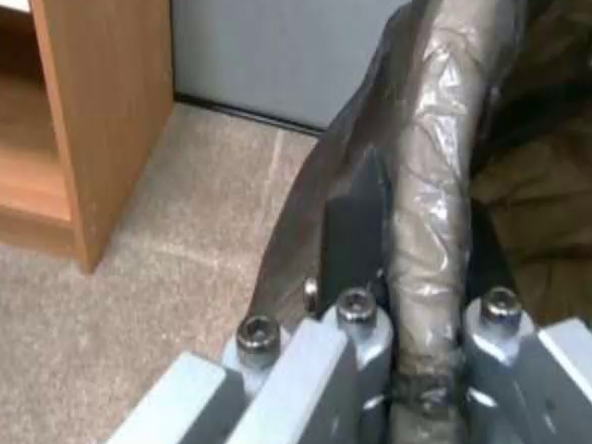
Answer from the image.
- In this picture, how far from the camera is the spot at pixel x=117, y=269?
- 65.1cm
- Quick one: depth of the spot at pixel x=241, y=5?
- 75.1cm
- How far does the spot at pixel x=114, y=138 lie from the point of view of this shot?
- 64.5cm
- Guess how far the spot at pixel x=81, y=433 is from the lens.
- 53.2cm
- The spot at pixel x=20, y=32 is how far from the camera?
- 80.0cm
- How far away does the spot at pixel x=154, y=300 sit from the point where this was shot?
- 63.0cm
- What depth does the camera see the spot at pixel x=11, y=125 at?
- 68.2cm
- The spot at pixel x=154, y=300 is how far from the spot at pixel x=114, y=138?
- 16.1cm
